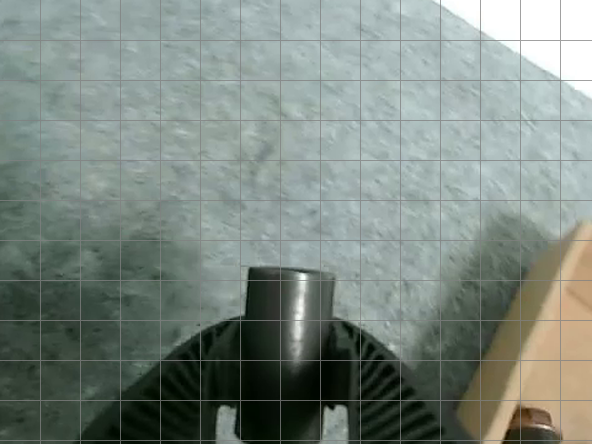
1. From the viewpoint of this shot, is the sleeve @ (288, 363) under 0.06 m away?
No
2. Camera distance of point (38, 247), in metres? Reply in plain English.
Along the camera's viewing axis, point (38, 247) is 0.201 m out.
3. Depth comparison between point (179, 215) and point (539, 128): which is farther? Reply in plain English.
Given point (179, 215) and point (539, 128), the farther one from the lens is point (539, 128).
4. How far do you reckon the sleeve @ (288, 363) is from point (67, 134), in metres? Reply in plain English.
In the real scene, the sleeve @ (288, 363) and point (67, 134) are separated by 0.163 m, point to point.
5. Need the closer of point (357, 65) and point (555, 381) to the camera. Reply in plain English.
Checking point (357, 65) against point (555, 381), the one with less depth is point (555, 381).
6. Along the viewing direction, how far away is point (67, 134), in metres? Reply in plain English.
From where the picture was taken, point (67, 134) is about 0.230 m away.
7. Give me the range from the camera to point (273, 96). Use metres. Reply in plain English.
The depth of point (273, 96) is 0.277 m.
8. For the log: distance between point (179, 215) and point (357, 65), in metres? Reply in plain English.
Going straight from point (179, 215) to point (357, 65) covers 0.145 m.
